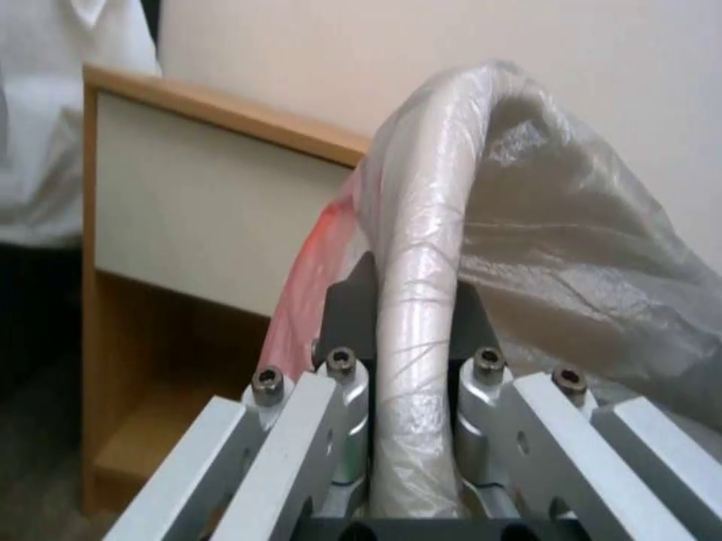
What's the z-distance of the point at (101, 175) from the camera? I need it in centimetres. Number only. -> 38.7
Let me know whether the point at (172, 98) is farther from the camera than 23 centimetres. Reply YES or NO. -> YES
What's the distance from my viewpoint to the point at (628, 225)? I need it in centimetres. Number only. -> 14.8
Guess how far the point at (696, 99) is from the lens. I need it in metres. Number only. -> 0.681
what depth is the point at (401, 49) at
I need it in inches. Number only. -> 26.3
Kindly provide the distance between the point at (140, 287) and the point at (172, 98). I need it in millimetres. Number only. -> 248
